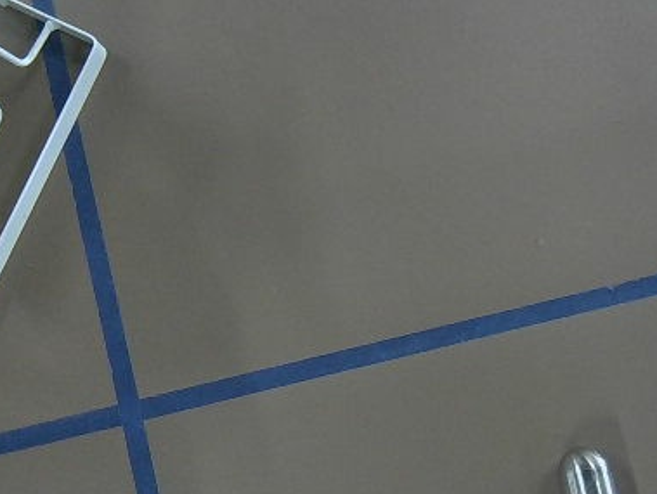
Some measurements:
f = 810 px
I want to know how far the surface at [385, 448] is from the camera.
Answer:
373 millimetres
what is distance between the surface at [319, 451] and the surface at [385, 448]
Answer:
31 millimetres
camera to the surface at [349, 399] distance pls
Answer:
377 millimetres
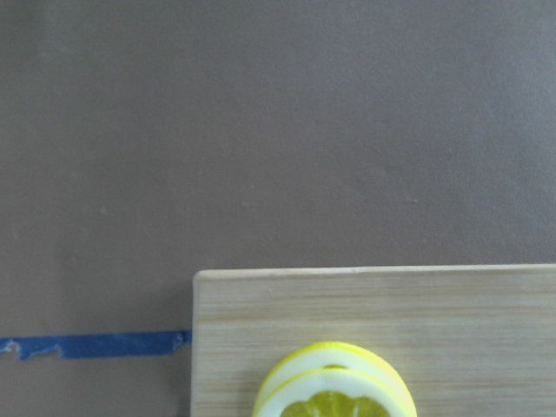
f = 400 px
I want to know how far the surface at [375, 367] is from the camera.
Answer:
145 millimetres
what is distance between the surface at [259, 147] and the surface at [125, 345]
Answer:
107 millimetres
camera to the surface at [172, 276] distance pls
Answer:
181 millimetres
